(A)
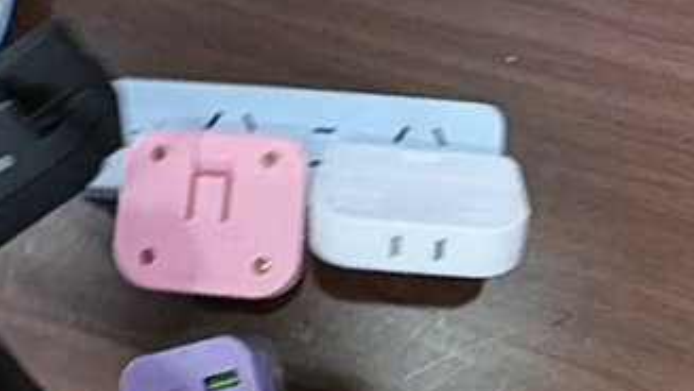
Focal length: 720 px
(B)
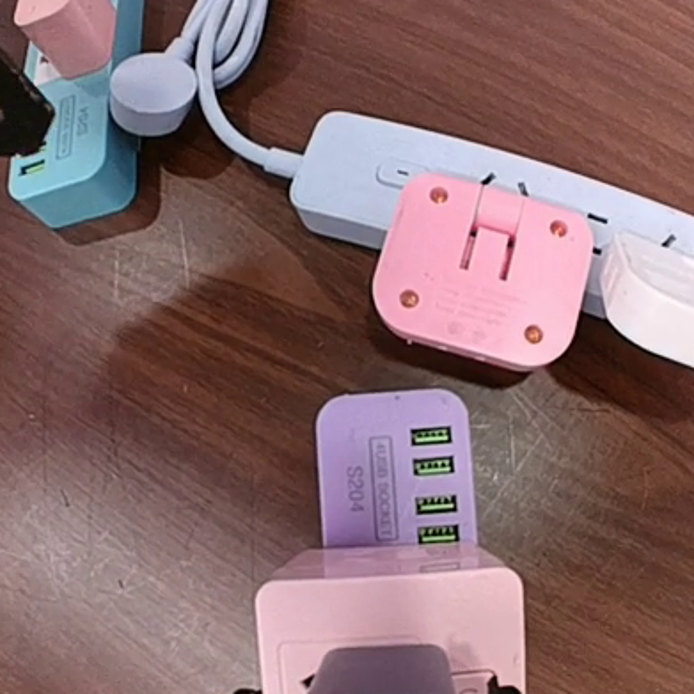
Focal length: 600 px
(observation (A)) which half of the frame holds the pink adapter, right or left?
Left.
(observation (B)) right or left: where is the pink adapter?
Right.
